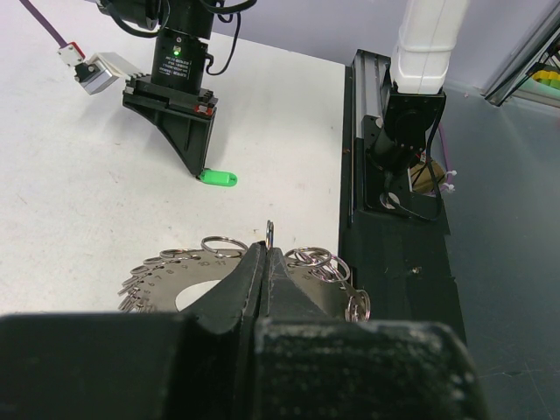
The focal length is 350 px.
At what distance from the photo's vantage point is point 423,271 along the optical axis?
43.8 cm

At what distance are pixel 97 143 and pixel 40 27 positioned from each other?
293 millimetres

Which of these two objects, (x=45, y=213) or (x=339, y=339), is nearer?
(x=339, y=339)

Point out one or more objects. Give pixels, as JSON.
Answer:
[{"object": "keyring", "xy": [166, 278]}]

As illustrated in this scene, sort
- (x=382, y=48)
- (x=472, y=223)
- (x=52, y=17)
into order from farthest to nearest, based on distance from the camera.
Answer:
(x=382, y=48) → (x=52, y=17) → (x=472, y=223)

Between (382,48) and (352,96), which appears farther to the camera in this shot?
(382,48)

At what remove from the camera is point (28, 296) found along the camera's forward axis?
33.8cm

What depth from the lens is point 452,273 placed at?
44.6 cm

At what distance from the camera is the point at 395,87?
405mm

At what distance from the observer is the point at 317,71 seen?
2.132 feet

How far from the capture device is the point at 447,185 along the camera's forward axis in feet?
1.739

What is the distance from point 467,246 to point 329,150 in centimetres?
24.0

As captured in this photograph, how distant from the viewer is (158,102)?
385 mm

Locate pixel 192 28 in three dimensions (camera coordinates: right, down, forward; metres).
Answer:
(-0.090, -0.196, 0.361)

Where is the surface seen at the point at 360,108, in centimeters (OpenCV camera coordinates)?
(14.5, -18.8, 60.9)

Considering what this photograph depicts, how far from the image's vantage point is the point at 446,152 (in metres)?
0.582

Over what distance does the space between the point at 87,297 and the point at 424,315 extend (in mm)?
373

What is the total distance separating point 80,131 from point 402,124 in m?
0.428
